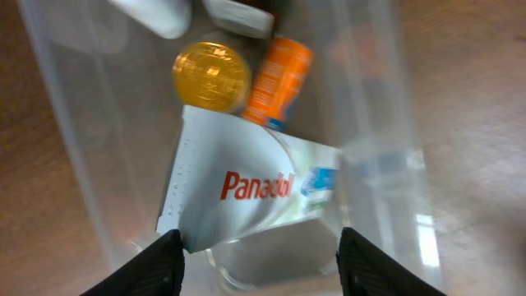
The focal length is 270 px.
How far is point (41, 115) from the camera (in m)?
0.204
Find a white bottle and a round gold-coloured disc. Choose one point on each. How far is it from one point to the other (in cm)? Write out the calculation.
White bottle: pixel (163, 15), depth ~ 15.4 cm
Round gold-coloured disc: pixel (210, 72), depth ~ 14.5 cm
Offset across the image ~ 4.7 cm
Depth offset = 15.4 - 14.5 = 0.9 cm
Straight-line distance = sqrt(offset across the image**2 + depth offset**2) = sqrt(4.7**2 + 0.9**2) = 4.8 cm
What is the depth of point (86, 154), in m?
0.208
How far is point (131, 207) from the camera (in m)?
0.212
